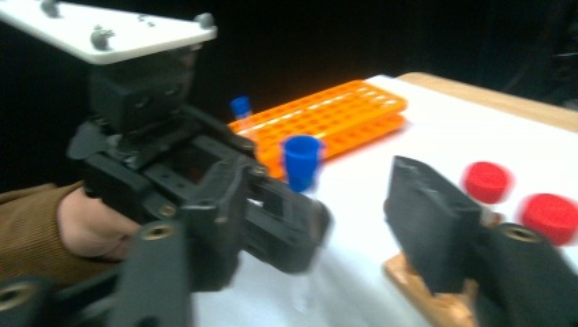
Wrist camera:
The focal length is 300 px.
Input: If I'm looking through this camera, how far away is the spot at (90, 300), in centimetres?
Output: 6.6
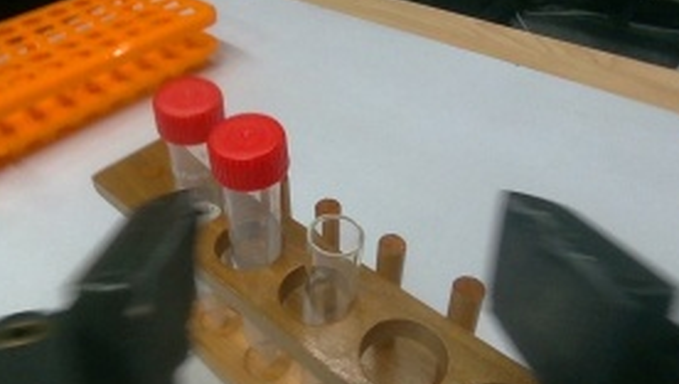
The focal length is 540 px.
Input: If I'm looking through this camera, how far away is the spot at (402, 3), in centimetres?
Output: 56.4
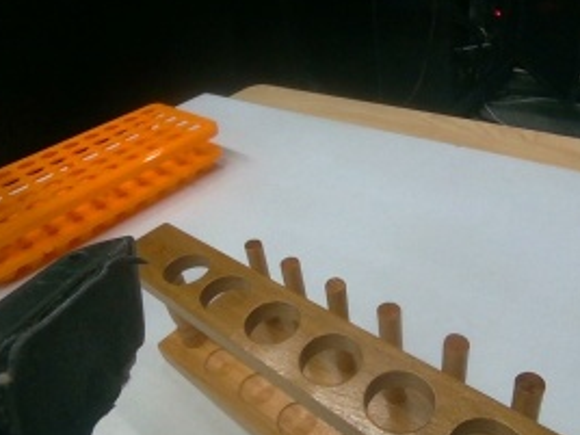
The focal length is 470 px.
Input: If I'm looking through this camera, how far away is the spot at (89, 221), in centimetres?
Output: 41.1
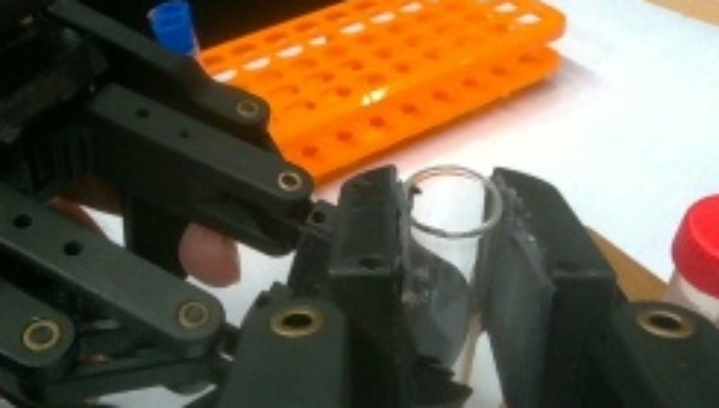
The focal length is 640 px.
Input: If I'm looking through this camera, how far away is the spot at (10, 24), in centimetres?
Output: 13.7
